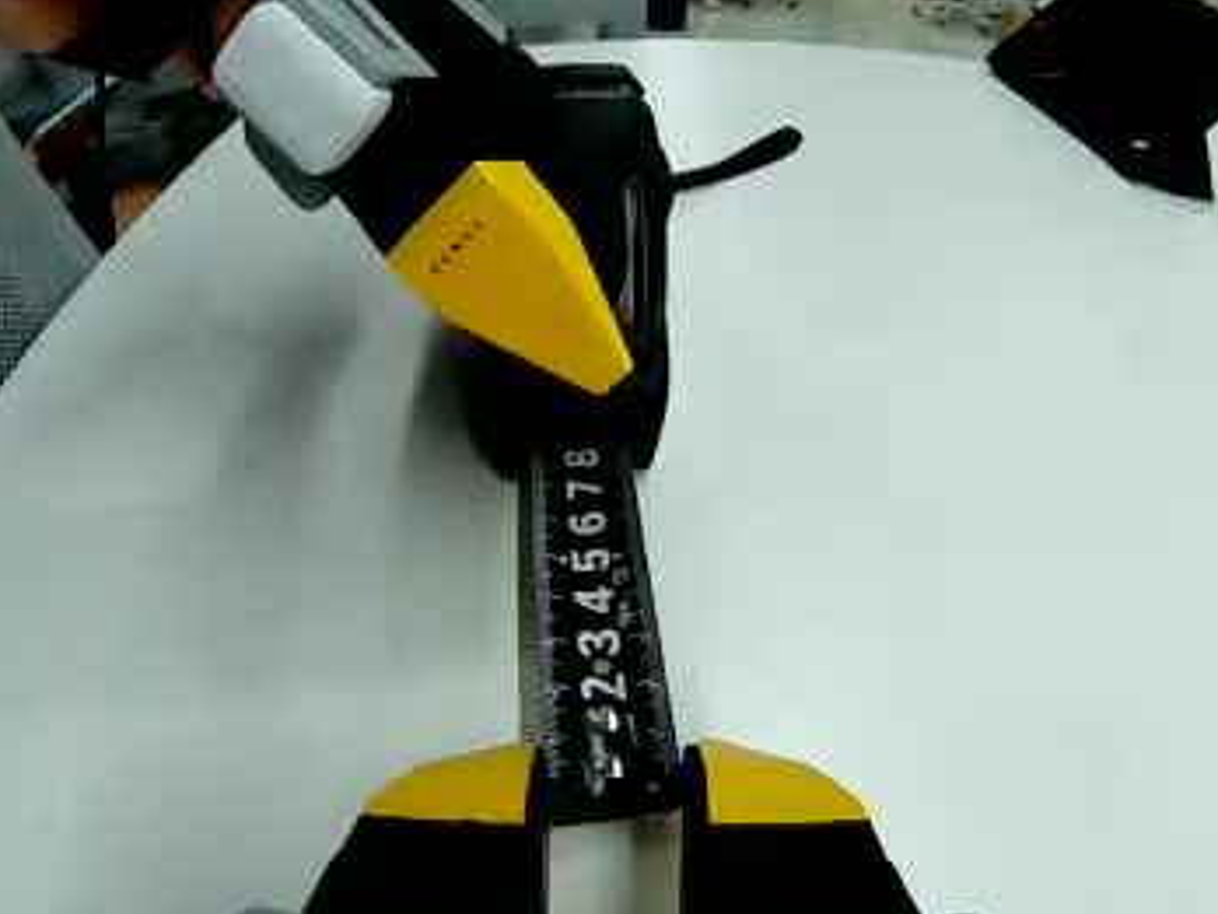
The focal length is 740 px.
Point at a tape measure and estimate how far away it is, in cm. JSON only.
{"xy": [603, 730], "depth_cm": 11.1}
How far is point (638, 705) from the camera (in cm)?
11.6
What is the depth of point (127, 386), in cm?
21.7
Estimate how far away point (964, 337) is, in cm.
23.5
